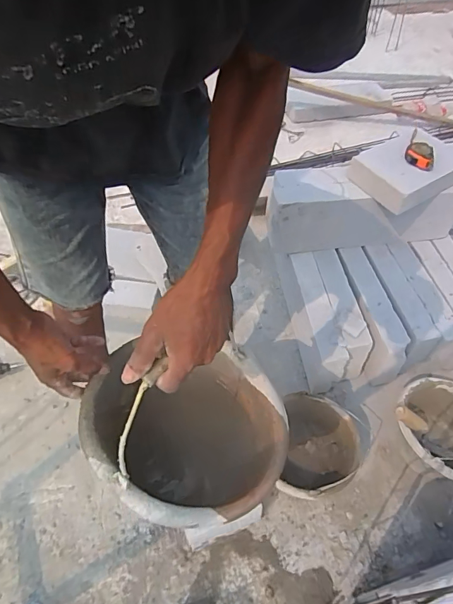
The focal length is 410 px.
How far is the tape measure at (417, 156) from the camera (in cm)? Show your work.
Edges: (421, 141), (421, 170)
True size ~ 8.1 cm
Size in pixels = 170 - 141 = 29 px
Distance from the camera = focal length * true size / size in pixels = 410 * 8.1 / 29 = 114.5 cm
